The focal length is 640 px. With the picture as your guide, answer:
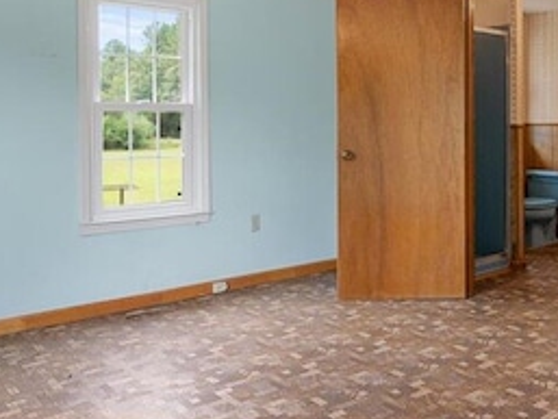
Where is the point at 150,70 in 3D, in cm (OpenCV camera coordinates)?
(-85, -95, 431)

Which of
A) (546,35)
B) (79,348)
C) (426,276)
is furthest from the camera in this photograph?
(546,35)

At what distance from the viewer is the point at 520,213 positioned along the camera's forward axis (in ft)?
16.8

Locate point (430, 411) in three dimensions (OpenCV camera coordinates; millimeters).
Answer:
(632, 808, 2721)

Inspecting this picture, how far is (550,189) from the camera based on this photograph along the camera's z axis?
6225mm

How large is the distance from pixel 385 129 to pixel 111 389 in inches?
92.3

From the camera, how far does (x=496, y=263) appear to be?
5.02 metres

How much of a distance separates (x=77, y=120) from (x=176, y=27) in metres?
0.97

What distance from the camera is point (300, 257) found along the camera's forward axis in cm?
517

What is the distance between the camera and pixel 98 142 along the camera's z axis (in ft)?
13.5

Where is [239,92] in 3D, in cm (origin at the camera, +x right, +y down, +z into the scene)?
(-27, -87, 467)

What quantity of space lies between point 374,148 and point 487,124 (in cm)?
113

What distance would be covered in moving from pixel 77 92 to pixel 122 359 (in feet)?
5.28

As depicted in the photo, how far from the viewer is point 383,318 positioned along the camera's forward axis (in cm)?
403

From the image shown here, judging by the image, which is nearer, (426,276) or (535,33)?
(426,276)

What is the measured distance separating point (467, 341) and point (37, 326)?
2.46 meters

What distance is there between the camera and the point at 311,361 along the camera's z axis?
3.34 meters

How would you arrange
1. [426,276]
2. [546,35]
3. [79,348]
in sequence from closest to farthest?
[79,348] → [426,276] → [546,35]

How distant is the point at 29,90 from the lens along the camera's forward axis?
3.82 meters

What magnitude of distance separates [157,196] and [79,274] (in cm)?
70

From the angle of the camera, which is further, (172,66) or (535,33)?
(535,33)

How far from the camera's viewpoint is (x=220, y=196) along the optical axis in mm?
4658

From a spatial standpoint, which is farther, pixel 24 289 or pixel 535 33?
pixel 535 33
